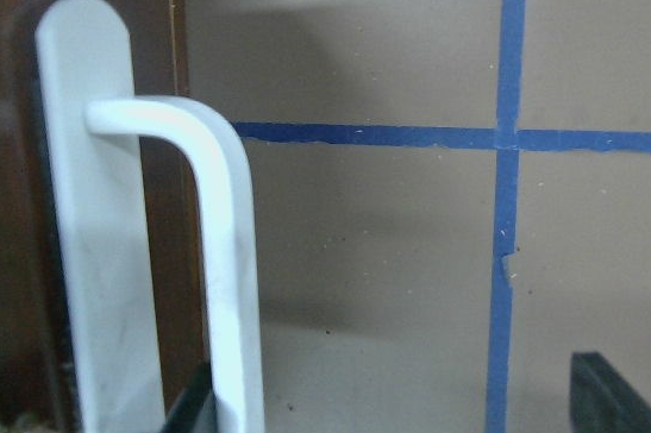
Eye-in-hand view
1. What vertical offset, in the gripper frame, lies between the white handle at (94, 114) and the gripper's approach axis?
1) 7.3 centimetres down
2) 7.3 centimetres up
2
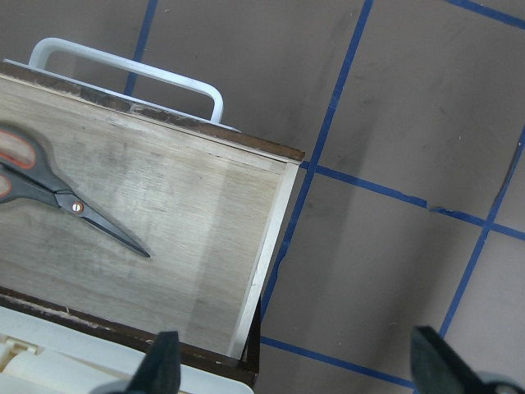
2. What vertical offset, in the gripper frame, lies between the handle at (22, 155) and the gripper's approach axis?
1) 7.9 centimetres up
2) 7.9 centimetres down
1
